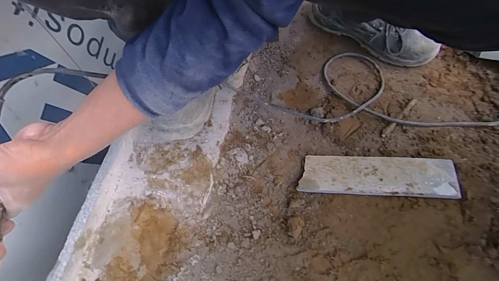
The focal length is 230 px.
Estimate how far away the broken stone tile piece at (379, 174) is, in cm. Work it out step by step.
Edges: (303, 172), (457, 179)
True span ~ 27.5 cm
Span in the image = sqrt((457 - 303)**2 + (179 - 172)**2) = 154 px
Distance = focal length * true span / span in the image = 230 * 27.5 / 154 = 41.1 cm
